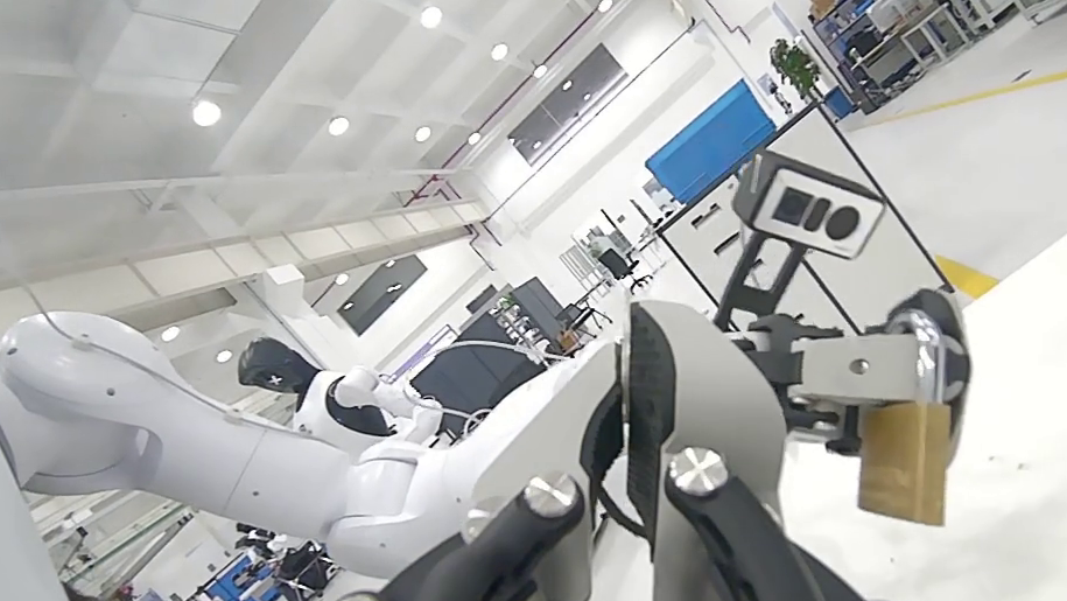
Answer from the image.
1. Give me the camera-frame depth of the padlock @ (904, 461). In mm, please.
161 millimeters
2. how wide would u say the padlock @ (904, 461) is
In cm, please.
2.5 centimeters
